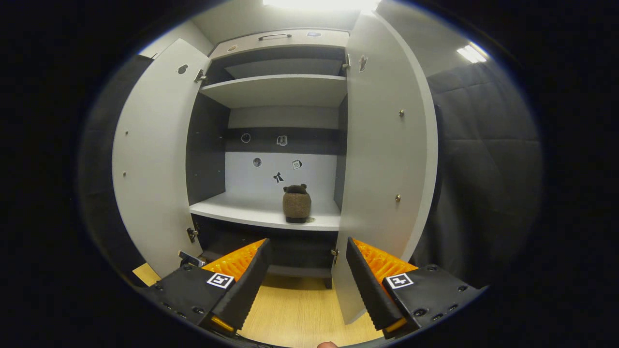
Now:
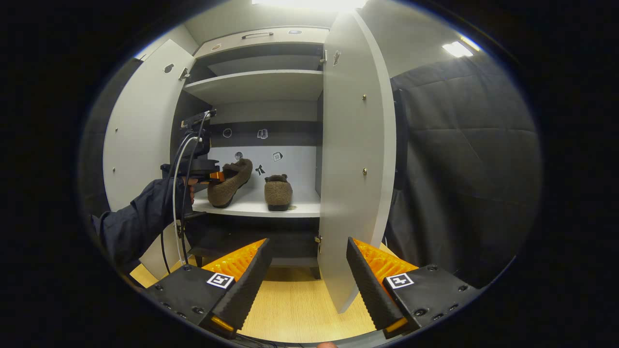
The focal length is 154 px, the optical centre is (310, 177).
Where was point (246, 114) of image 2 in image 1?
[266, 119]
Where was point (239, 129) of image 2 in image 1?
[258, 135]
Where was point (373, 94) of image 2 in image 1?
[412, 110]
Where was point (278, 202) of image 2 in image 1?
[297, 214]
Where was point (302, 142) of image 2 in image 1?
[322, 151]
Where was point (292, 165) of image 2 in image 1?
[311, 174]
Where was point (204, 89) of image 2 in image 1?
[221, 92]
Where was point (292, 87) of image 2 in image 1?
[314, 93]
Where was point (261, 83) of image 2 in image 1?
[282, 88]
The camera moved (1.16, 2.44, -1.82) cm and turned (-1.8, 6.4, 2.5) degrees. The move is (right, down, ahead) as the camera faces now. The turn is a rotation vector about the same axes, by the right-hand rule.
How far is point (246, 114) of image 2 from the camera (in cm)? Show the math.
Same point in image 1: (266, 119)
Lens distortion: too large to triangulate
Depth ~ 59.2 cm
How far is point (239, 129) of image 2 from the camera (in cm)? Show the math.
Same point in image 1: (258, 135)
Lens distortion: too large to triangulate
Depth ~ 60.2 cm
